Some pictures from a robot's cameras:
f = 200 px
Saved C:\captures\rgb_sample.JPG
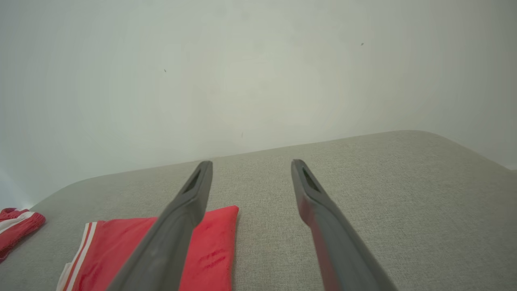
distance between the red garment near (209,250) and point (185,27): 59 cm
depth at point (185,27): 54 cm
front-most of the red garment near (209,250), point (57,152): the red garment near (209,250)
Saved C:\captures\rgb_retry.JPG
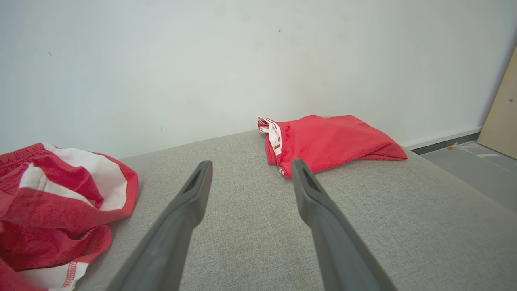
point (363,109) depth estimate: 67 cm
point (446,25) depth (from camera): 59 cm
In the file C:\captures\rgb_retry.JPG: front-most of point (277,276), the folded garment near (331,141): point (277,276)
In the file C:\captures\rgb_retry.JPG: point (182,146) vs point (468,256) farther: point (182,146)
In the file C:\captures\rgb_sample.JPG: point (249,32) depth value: 54 cm
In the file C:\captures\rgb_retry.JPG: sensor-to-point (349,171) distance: 28 cm
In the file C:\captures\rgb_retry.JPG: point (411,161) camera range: 29 cm
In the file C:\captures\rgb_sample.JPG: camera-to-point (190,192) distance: 9 cm
